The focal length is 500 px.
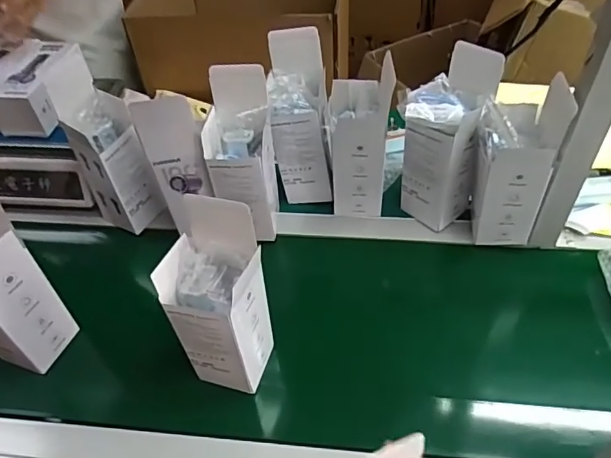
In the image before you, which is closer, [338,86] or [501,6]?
[338,86]

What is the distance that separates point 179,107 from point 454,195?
389 mm

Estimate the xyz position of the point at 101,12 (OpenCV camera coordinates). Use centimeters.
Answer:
(-38.7, -41.2, 95.9)

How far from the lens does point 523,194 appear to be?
61.9 cm

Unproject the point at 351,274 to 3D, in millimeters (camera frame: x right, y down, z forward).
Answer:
(77, 77, 853)

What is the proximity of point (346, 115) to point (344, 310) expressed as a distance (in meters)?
0.35

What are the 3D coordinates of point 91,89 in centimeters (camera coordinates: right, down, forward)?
(-28.4, -18.6, 67.0)

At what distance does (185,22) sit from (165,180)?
428 millimetres

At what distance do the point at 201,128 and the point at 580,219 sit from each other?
56.4 cm

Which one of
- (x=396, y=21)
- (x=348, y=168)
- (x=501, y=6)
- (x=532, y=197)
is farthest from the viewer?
(x=396, y=21)

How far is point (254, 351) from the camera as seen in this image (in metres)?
0.56

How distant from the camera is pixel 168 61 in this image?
38.25 inches

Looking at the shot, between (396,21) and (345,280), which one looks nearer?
(345,280)

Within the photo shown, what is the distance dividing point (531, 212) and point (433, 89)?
204 mm

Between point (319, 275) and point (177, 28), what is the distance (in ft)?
1.75

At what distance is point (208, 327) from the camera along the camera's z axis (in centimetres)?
50.3

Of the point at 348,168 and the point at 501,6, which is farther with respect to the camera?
the point at 501,6

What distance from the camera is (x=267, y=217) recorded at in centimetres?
70.6

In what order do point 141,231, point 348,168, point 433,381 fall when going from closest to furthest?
point 348,168 → point 141,231 → point 433,381

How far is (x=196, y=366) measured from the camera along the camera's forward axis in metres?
0.58

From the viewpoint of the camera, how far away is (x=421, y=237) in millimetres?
741

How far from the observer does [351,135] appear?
65.0 cm

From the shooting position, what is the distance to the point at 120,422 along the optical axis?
0.75 metres
